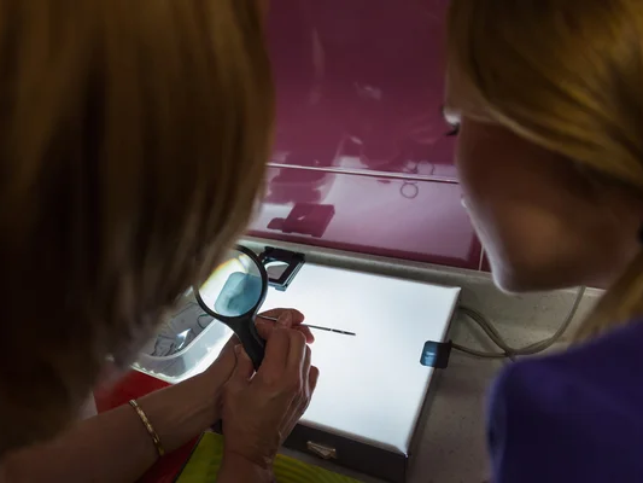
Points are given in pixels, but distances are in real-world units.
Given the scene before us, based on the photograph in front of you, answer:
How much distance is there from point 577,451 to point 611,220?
208mm

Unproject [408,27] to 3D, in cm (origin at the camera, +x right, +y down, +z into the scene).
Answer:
(11, -27, 76)

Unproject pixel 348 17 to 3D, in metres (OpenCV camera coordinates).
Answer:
(0.03, -0.29, 0.78)

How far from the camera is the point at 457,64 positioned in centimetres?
49

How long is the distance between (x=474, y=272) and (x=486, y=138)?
0.48 m

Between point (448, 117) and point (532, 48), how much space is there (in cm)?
14

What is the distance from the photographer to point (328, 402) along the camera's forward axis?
795 millimetres

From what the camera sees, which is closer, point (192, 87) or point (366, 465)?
point (192, 87)

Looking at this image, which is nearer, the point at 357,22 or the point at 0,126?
the point at 0,126

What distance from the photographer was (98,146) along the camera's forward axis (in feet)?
0.91

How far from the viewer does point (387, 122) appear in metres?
0.86

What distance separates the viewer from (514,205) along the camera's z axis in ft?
1.71

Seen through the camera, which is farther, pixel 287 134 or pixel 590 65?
pixel 287 134

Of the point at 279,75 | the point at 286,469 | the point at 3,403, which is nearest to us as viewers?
the point at 3,403

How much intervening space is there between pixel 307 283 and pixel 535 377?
2.13 ft

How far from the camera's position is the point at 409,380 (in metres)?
0.81

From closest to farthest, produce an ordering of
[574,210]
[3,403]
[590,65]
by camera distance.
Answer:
[3,403] → [590,65] → [574,210]

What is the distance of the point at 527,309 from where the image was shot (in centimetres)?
94

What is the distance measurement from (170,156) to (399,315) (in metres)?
0.67

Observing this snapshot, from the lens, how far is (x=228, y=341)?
869 mm

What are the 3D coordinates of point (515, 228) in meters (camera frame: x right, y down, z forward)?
(0.17, -0.01, 0.53)

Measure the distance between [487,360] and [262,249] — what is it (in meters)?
0.45

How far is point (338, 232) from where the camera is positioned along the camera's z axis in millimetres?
1061
